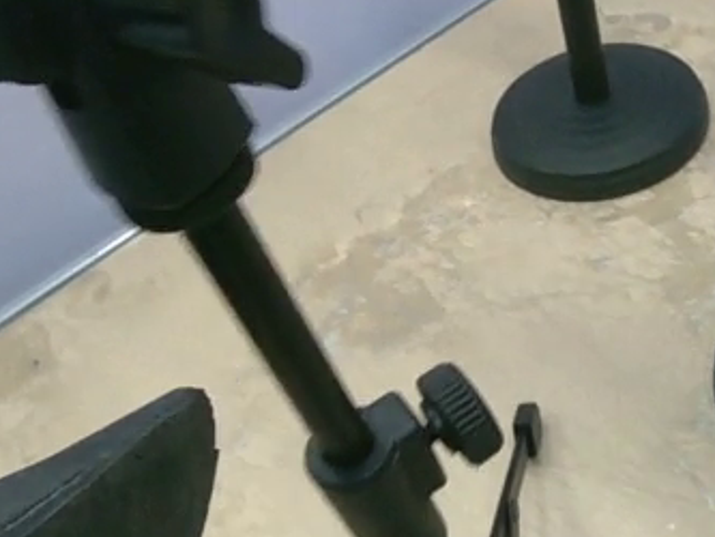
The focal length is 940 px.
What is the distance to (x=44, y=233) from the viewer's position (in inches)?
22.70

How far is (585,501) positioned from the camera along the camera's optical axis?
32.9 centimetres

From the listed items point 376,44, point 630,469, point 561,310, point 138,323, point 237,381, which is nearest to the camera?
point 630,469

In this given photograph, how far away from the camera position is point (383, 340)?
1.369 ft

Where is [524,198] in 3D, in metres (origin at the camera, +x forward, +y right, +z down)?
(0.450, 0.083, -0.034)

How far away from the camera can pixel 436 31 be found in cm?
64.8

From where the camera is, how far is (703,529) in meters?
0.305

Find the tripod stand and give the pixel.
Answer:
[280,336]

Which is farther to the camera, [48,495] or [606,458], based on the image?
[606,458]

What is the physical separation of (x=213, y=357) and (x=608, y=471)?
0.197 m

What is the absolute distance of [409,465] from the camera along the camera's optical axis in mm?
182

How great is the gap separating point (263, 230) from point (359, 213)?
0.173ft

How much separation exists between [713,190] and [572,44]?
95 millimetres

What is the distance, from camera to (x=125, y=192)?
0.459ft

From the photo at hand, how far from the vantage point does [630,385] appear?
14.00 inches

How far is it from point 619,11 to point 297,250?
23.7 cm

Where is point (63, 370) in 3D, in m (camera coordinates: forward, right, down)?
(0.476, -0.142, 0.050)

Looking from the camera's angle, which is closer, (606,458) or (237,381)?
(606,458)
